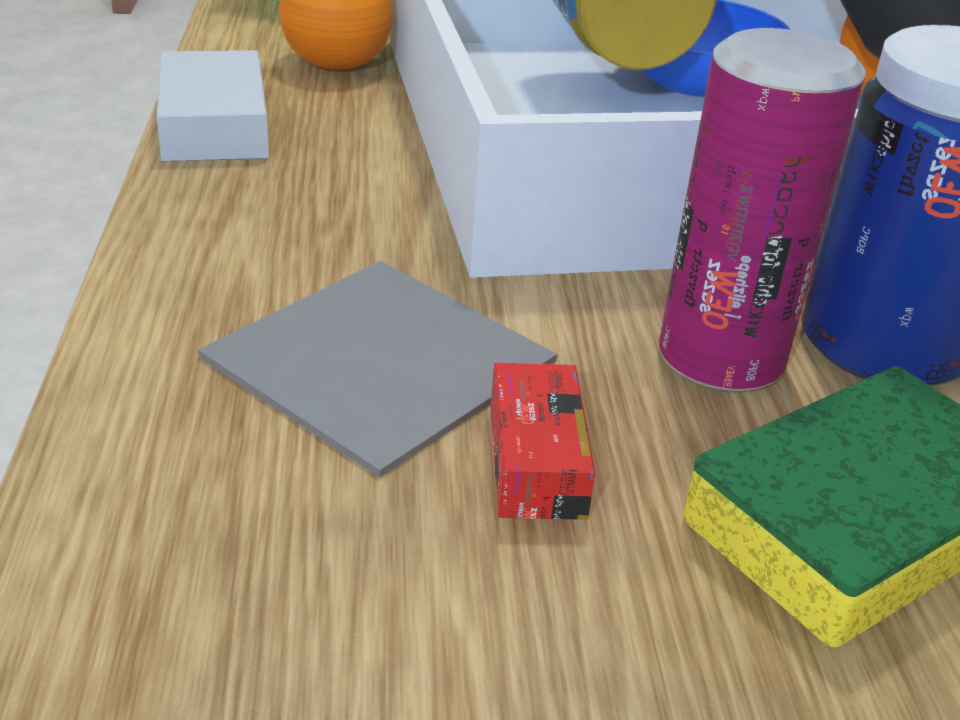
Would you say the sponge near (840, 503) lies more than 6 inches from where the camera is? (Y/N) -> Y
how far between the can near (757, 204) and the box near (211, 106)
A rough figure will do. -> 12 inches
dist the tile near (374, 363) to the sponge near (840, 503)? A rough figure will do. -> 7 inches
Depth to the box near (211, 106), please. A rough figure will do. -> 23 inches
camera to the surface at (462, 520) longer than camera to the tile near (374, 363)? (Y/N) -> N
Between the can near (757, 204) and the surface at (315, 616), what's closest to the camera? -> the surface at (315, 616)
